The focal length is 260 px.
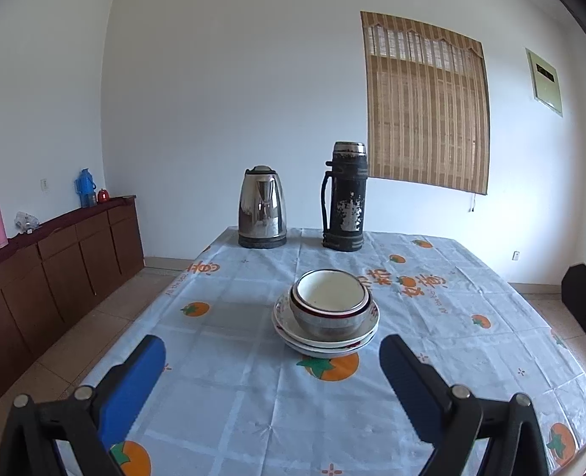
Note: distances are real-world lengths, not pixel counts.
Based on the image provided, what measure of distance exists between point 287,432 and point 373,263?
1.797 ft

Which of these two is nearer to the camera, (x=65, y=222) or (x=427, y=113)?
(x=65, y=222)

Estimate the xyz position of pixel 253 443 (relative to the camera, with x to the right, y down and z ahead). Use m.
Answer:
(-0.040, 0.231, 0.224)

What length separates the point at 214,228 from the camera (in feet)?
7.425

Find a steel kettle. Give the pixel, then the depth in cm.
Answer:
(262, 206), 78.7 cm

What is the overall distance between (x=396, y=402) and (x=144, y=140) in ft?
8.592

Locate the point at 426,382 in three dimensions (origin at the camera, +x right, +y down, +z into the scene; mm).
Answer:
(48, 48, 71)

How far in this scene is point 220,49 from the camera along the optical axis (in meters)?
1.741

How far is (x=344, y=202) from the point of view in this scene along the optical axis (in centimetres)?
76.0

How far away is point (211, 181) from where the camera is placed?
6.986 ft

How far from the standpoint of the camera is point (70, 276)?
4.662ft

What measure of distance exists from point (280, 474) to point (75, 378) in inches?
64.25

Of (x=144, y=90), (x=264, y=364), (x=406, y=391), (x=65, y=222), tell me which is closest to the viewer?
(x=406, y=391)

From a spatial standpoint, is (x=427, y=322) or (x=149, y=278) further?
(x=149, y=278)

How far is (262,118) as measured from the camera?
1.919 metres

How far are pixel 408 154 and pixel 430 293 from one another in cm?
171.2

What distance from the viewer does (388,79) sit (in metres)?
1.747

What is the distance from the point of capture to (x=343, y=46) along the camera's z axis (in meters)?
1.661
